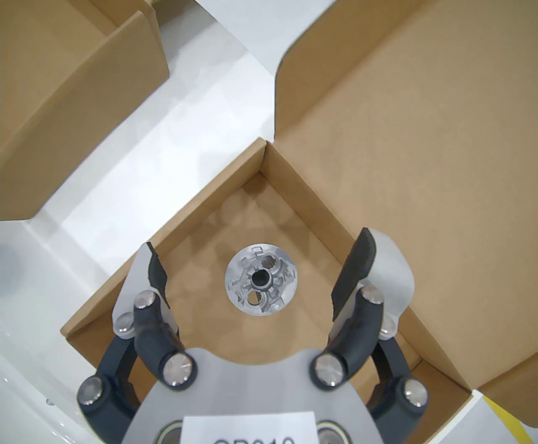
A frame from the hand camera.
Which side edge of the image does the round metal flange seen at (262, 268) fail to be nearer to than the small silver bolt seen at (415, 392), left or right?
right
If I'm setting the round metal flange down, will it need more room than the small silver bolt seen at (415, 392)?
yes
Seen from the camera, does reaching the small silver bolt seen at (415, 392) from its left put the hand between the round metal flange and the small silver bolt seen at (415, 392)?
yes
Suppose the picture is drawn on a screen starting at its bottom row. Which shows up first, the small silver bolt seen at (415, 392) or the round metal flange?
the small silver bolt
For a product photo, which of the small silver bolt seen at (415, 392) or the round metal flange would fit in the smaller light tent?
the small silver bolt
First claim: the round metal flange is not nearer the camera than the small silver bolt seen at (415, 392). Second claim: the small silver bolt seen at (415, 392) is not nearer the camera than the round metal flange. Which is mistaken, the first claim or the second claim?
the second claim
